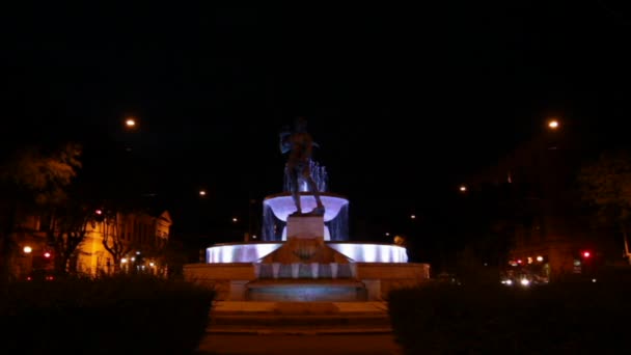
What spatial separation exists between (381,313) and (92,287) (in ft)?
27.1

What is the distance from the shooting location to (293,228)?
967 inches

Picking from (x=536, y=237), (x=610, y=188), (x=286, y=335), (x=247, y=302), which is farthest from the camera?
(x=536, y=237)

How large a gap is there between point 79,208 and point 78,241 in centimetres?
250

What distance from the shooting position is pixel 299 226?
80.7 feet

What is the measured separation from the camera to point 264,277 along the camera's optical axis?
20484 millimetres

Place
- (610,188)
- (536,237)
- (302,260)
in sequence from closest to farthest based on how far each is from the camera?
1. (302,260)
2. (610,188)
3. (536,237)

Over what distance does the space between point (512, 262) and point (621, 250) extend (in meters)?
16.2

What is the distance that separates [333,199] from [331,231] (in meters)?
7.49

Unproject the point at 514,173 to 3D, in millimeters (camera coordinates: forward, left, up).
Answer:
(71188, -22834, 417)

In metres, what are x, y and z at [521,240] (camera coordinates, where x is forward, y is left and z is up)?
(69.19, -23.00, -7.01)

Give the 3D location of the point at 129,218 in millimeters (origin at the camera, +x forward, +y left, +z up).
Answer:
(71312, 21441, -4718)

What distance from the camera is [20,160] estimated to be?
2362 centimetres

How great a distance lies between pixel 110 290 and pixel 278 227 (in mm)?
28172

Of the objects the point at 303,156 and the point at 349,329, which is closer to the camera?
the point at 349,329

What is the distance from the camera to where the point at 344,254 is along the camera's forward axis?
2202cm

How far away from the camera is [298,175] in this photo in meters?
25.6

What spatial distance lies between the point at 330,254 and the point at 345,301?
3940 mm

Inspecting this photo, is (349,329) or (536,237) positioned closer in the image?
(349,329)

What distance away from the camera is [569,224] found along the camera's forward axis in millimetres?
59062

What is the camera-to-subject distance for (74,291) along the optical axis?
20.3ft

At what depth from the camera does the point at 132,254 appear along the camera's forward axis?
5712cm

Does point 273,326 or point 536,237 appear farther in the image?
point 536,237
